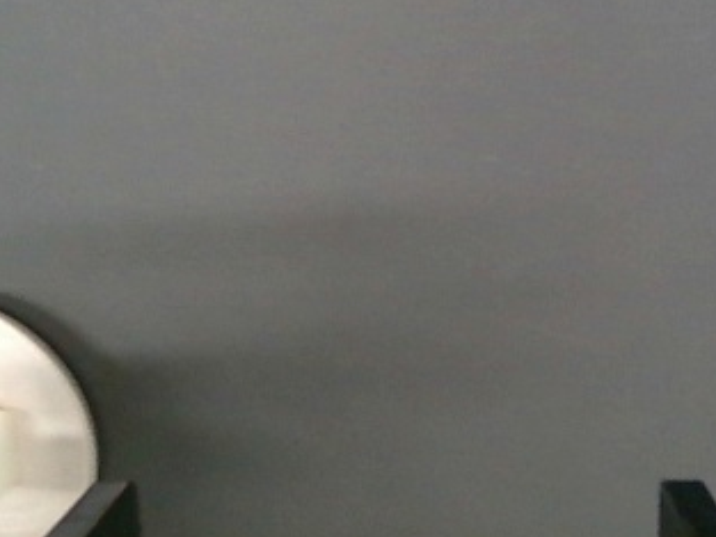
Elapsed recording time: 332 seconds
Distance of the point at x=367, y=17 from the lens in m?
0.468m.

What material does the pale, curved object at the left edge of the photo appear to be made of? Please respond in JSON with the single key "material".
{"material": "ceramic or plastic"}

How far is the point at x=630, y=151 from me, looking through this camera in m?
0.455m.

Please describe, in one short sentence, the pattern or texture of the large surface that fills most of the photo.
The surface is plain and largely uniform, with soft, blurry shadows across it.

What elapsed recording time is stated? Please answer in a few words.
332 seconds

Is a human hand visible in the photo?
No, none is visible.

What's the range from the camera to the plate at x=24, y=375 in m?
0.605m.

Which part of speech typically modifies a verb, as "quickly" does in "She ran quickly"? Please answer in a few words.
An adverb

